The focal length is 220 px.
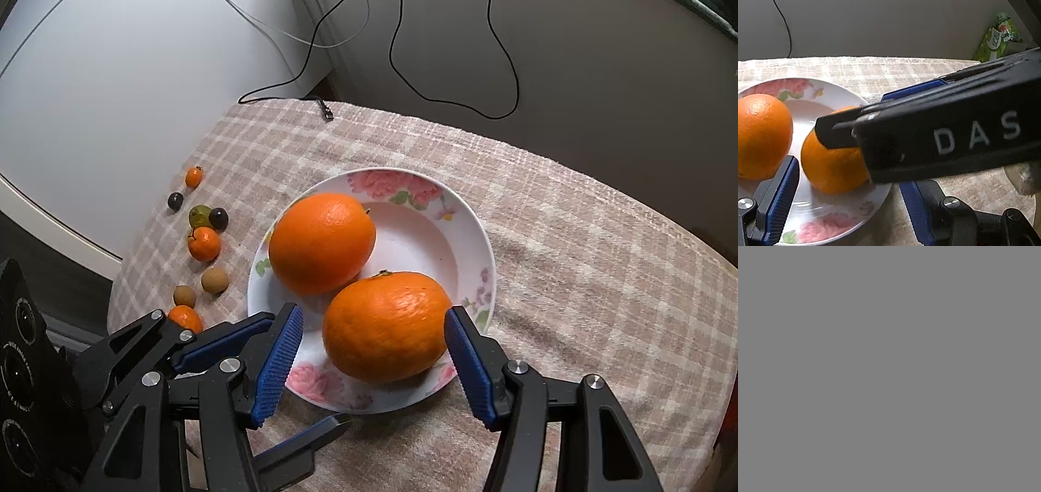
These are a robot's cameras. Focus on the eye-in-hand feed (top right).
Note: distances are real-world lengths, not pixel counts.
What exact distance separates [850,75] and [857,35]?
0.352 metres

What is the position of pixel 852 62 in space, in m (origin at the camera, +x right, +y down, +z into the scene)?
(-0.057, -0.093, 0.335)

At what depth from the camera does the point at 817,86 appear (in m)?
0.235

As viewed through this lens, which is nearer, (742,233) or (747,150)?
(742,233)

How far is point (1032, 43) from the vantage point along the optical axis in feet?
3.128

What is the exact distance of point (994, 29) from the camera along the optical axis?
77.4cm

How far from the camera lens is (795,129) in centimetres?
21.7

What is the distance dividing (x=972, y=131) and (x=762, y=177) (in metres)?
0.156

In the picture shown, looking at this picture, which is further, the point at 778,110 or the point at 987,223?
the point at 778,110

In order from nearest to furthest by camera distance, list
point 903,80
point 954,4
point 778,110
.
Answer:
point 778,110, point 903,80, point 954,4

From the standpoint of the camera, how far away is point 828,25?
54.5 centimetres

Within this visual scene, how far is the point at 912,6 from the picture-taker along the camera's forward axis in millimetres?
603

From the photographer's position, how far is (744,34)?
44.9cm

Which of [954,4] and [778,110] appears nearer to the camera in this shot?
[778,110]

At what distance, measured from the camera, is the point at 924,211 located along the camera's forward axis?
0.261ft

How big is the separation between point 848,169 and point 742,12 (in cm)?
50.6

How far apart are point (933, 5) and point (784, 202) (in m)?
0.699

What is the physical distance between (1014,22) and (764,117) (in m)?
1.054

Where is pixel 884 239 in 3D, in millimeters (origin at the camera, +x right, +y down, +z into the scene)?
(-1, 102, 177)

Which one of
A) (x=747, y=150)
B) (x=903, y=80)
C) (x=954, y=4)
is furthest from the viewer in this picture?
(x=954, y=4)

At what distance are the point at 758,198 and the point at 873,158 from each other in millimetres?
56

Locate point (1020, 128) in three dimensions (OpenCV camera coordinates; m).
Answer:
(0.030, 0.002, 0.044)

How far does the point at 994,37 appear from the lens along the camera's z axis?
781 mm
